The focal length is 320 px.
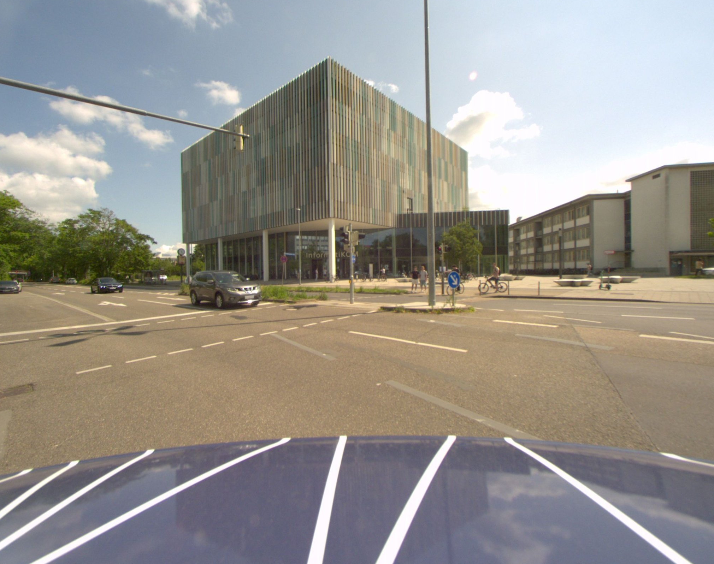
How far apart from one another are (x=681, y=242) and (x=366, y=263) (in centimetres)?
3858

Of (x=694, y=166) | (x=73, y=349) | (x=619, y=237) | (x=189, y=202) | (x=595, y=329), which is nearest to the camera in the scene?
(x=73, y=349)

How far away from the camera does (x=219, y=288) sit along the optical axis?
43.7 ft

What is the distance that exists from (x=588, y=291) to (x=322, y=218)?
28988mm

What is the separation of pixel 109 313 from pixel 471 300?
59.6 feet

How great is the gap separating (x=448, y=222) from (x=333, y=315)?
42.2 m

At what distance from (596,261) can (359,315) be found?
48813 millimetres

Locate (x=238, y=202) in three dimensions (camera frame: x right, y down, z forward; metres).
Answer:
(-20.39, -13.43, 53.60)

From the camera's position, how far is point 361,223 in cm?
4469

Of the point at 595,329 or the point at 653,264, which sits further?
the point at 653,264

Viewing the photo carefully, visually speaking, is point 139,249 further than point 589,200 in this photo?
Yes

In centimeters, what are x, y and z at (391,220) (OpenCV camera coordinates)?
(515, -954, 4962)

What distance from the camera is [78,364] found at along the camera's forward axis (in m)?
6.23

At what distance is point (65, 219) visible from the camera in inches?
2374

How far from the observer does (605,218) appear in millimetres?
46334

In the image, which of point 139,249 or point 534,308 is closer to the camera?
point 534,308

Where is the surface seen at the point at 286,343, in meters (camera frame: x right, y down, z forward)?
(-1.70, 1.44, 7.53)

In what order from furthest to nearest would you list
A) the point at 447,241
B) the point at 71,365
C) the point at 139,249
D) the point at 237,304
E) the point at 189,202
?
the point at 139,249
the point at 189,202
the point at 447,241
the point at 237,304
the point at 71,365

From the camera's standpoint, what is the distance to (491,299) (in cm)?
1852

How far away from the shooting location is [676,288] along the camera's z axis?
20741mm

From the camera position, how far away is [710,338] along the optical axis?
23.6 ft

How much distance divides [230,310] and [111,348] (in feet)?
21.0

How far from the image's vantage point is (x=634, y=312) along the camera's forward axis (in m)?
12.0
